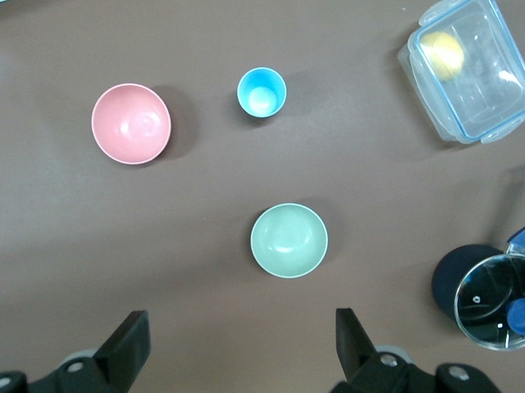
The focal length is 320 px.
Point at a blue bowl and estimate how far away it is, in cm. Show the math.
Pixel: (261, 89)
Edges: (261, 67), (261, 117)
Apparent size = 117 − 67 = 50 px
Real size ≈ 8.1 cm
Depth = focal length × real size ÷ apparent size = 320 × 8.1 ÷ 50 = 51.8 cm
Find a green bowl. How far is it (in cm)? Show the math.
Pixel: (289, 241)
Edges: (262, 267), (316, 213)
Apparent size = √((316 − 262)² + (267 − 213)²) = 76 px
Real size ≈ 13.8 cm
Depth = focal length × real size ÷ apparent size = 320 × 13.8 ÷ 76 = 58.1 cm
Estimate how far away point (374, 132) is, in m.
0.581
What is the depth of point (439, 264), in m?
0.608
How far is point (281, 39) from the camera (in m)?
0.562
